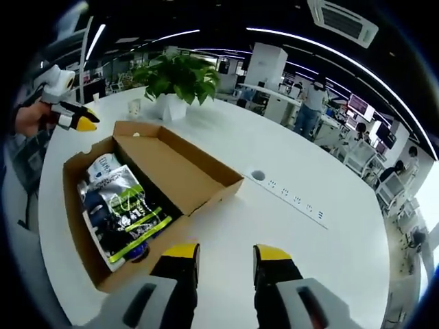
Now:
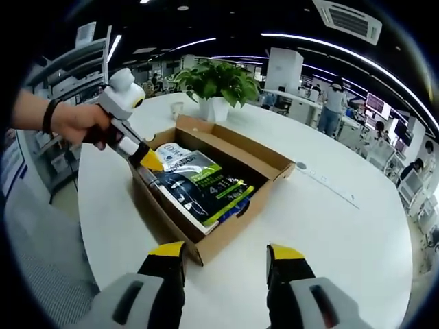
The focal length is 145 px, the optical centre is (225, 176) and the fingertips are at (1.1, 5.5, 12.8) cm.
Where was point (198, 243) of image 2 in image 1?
[105, 279]
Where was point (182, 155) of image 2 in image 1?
[110, 172]
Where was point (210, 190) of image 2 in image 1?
[122, 219]
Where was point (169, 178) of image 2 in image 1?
[91, 201]
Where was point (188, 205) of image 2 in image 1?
[100, 236]
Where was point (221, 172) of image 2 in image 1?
[142, 195]
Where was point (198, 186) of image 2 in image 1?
[112, 213]
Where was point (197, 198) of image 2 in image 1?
[109, 229]
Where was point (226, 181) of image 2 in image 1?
[143, 208]
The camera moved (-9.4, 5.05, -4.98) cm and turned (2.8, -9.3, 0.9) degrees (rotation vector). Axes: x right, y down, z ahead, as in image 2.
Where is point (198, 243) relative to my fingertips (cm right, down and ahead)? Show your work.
Same point in image 1: (105, 279)
Lens distortion: too large to triangulate
Depth: about 13.6 cm
Right of the camera: about -2.8 cm
Down from the camera: about 6.9 cm
From the fingertips = (right, down, depth) - fingertips = (-2.8, 6.9, 13.6) - (1.1, 5.5, 12.8) = (-3.9, 1.4, 0.8) cm
Between the fingers? maybe
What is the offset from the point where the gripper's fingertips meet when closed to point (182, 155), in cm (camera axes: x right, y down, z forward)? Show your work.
Same point in image 1: (110, 172)
Lens distortion: too large to triangulate
Depth: about 30.0 cm
Right of the camera: about -9.4 cm
Down from the camera: about -4.5 cm
From the fingertips = (right, down, depth) - fingertips = (-9.4, -4.5, 30.0) - (1.1, 5.5, 12.8) = (-10.5, -10.0, 17.2) cm
Between the fingers? no
